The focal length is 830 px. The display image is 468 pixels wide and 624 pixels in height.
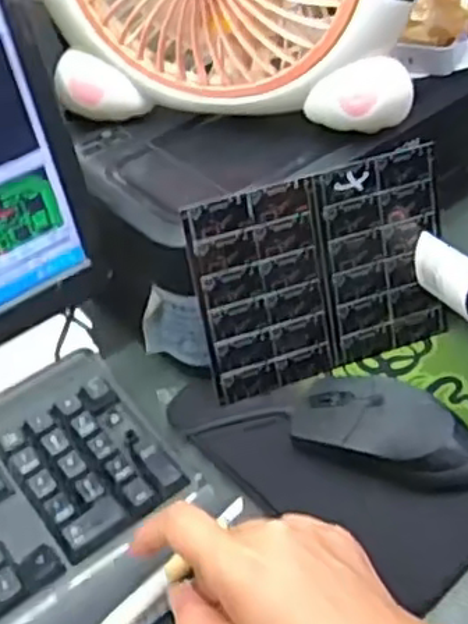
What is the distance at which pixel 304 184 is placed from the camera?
0.497 metres

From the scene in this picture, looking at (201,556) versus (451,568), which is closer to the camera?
(201,556)

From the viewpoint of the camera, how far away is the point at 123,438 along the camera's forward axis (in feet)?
1.673

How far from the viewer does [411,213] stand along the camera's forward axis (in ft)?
1.746

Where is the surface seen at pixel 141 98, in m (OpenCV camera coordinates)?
(-0.065, -0.150, 0.568)

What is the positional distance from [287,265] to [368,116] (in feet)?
0.372

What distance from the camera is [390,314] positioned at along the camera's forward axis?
22.24 inches

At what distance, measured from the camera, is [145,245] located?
518 mm

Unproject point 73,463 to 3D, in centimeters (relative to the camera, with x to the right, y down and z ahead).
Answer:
(-9.1, 8.4, 49.2)

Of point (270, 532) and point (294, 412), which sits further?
point (294, 412)

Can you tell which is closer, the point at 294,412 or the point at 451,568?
the point at 451,568

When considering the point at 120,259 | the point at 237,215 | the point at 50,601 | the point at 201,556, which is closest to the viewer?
the point at 201,556

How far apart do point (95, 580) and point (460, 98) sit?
418mm

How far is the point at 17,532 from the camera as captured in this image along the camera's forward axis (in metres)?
0.466

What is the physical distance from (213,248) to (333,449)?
0.455 ft

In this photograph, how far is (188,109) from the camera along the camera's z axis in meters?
0.574

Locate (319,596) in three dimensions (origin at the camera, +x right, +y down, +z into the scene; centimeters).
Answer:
(3.7, 12.0, 37.2)

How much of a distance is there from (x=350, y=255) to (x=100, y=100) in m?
0.205

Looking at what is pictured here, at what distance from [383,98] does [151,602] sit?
1.068 ft

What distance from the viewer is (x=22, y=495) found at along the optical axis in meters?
0.480

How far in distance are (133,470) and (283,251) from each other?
15.6 cm

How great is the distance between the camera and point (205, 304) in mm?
520

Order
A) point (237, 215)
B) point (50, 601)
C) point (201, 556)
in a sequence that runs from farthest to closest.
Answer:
point (237, 215)
point (50, 601)
point (201, 556)
